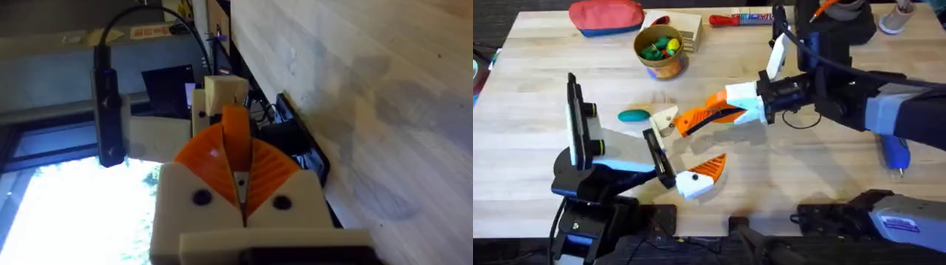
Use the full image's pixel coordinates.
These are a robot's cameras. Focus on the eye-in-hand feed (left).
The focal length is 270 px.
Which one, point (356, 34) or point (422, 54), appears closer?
point (422, 54)

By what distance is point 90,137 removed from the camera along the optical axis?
2936mm

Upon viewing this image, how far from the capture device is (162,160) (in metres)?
0.337

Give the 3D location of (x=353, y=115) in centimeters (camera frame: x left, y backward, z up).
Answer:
(-13.8, -32.9, 1.7)

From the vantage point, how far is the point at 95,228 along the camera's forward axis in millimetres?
2434

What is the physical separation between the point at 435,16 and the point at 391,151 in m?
0.131

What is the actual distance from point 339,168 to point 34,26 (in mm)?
3423

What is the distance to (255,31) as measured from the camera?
0.637 metres

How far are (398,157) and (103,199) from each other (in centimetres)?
286.2

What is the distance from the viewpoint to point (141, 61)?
280.0cm

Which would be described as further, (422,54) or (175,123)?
(175,123)

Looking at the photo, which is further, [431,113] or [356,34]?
[356,34]

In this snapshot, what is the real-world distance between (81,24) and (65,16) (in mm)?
182

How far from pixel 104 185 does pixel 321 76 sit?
2.840 meters

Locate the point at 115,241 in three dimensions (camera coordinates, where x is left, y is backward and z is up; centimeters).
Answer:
(109.4, -238.2, -99.8)

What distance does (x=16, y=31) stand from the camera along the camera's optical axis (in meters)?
2.653

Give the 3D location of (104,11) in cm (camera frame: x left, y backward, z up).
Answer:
(152.3, -306.0, 132.9)

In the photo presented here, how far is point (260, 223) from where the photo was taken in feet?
0.413

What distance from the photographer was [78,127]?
9.432 ft

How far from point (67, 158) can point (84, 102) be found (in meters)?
0.621

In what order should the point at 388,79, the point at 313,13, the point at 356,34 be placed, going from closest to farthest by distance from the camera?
the point at 388,79, the point at 356,34, the point at 313,13

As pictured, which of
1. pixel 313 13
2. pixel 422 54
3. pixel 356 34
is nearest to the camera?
pixel 422 54

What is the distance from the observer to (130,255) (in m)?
2.324
